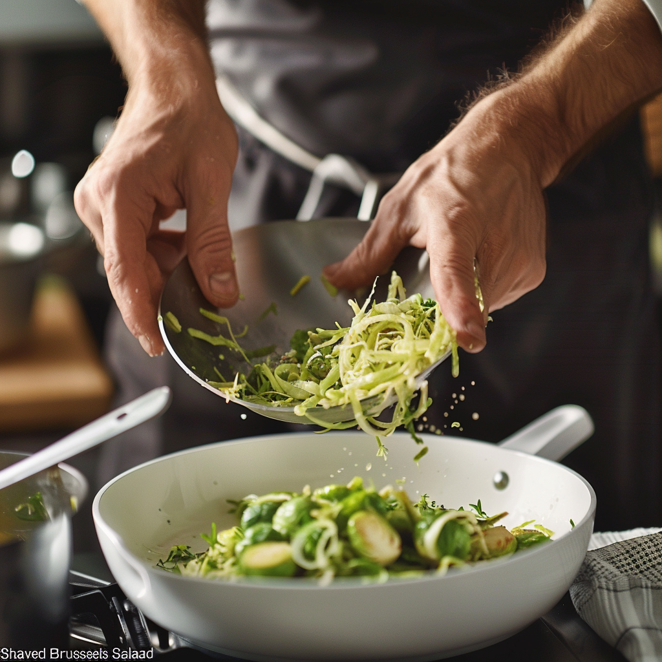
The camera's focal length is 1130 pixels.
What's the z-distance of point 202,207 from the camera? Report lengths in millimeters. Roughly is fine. roughly 817 mm
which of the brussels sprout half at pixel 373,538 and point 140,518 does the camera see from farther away point 140,518
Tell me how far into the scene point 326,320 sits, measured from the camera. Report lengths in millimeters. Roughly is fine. roughly 843 mm
